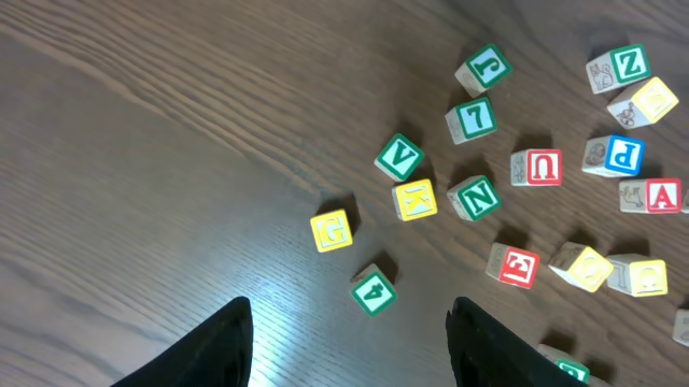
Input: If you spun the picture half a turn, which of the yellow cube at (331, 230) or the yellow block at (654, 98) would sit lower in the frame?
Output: The yellow block.
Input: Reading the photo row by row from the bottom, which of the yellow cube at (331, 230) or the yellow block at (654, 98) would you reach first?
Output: The yellow cube.
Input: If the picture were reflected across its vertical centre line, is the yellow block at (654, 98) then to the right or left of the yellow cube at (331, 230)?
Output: Left.
